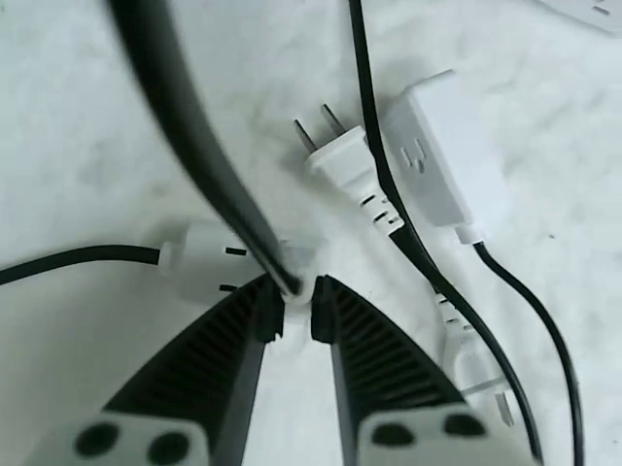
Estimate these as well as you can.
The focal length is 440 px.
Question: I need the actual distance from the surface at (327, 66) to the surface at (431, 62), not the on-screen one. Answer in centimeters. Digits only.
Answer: 4.0

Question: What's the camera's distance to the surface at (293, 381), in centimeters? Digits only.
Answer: 15.5

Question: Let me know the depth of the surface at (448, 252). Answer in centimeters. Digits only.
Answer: 16.1

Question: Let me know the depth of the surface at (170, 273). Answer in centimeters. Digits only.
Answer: 15.4

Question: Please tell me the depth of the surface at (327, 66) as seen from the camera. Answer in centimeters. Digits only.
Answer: 16.4

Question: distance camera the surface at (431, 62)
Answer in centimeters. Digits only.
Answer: 16.7

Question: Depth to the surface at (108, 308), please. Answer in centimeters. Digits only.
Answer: 15.1

